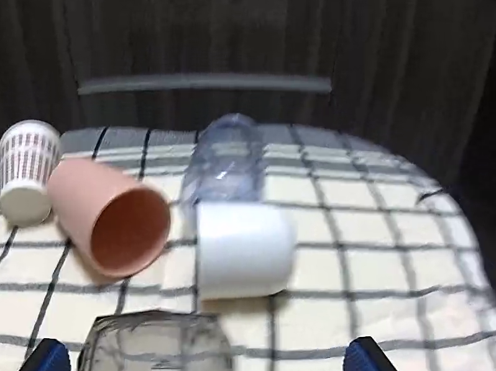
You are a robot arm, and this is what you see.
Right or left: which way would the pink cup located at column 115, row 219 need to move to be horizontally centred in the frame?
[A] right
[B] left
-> A
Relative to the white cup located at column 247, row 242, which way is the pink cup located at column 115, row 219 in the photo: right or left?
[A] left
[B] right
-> A
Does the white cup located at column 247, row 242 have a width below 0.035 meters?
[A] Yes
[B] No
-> B
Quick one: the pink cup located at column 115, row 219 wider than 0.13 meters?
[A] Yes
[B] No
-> B
